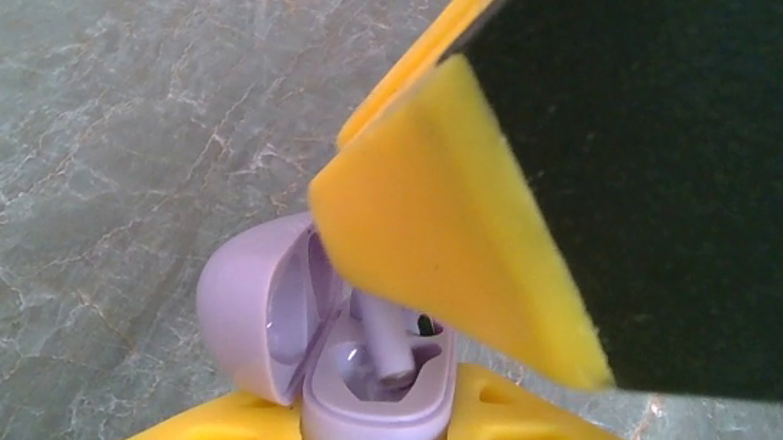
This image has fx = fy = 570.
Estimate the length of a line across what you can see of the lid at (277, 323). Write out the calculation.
Actual size ≈ 2.1 cm
Edge pixels: (238, 236), (302, 376)
Size in pixels = sqrt((302 - 238)^2 + (376 - 236)^2) = 154 px
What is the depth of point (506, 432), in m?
0.069
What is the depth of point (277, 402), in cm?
7.1
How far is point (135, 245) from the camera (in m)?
0.281
